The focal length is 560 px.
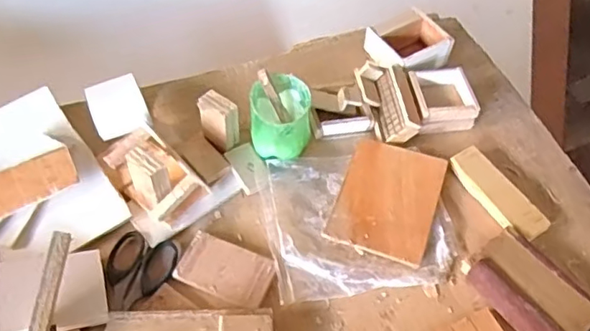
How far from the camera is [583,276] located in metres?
0.482

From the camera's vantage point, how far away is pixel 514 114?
58.8cm

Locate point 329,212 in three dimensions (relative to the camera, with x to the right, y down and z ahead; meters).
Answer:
(0.032, 0.043, 0.507)

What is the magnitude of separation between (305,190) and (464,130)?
18.4 centimetres

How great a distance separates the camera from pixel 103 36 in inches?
36.52

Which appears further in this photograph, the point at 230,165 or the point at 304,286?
the point at 230,165

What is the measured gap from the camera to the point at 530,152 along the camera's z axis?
55.7cm

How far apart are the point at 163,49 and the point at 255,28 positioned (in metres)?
0.163

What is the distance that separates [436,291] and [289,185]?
0.161 metres

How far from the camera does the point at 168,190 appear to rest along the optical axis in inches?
18.92

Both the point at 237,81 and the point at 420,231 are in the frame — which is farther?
the point at 237,81

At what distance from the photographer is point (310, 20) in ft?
3.254

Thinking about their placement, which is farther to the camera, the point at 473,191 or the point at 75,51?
the point at 75,51

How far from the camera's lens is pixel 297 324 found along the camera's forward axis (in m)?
0.448

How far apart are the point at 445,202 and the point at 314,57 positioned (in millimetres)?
225

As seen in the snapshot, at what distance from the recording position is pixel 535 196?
52.7 cm

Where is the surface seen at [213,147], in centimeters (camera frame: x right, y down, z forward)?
(-7.8, -1.8, 53.6)

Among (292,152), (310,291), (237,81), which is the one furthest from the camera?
(237,81)

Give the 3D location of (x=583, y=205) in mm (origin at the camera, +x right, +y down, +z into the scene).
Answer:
(274, 38, 528)

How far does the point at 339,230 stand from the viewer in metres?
0.495

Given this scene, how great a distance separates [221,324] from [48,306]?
12.6 cm

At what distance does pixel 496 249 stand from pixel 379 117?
17.7cm

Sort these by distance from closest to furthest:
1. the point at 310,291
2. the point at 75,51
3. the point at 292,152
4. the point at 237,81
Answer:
the point at 310,291
the point at 292,152
the point at 237,81
the point at 75,51
